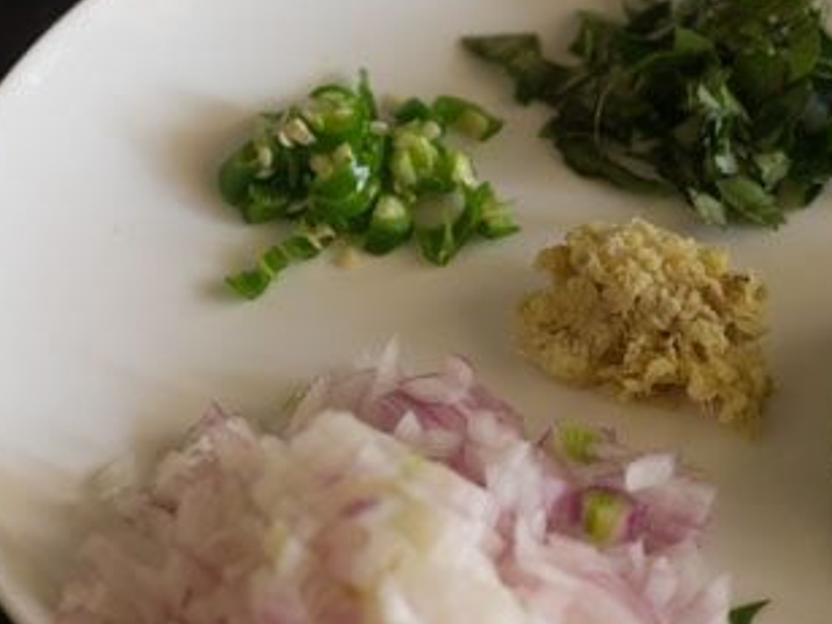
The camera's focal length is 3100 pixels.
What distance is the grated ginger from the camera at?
Approximately 53.4 centimeters
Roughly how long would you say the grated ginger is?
Approximately 4.3 centimeters
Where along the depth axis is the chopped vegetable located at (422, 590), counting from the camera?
Approximately 46.6 centimeters
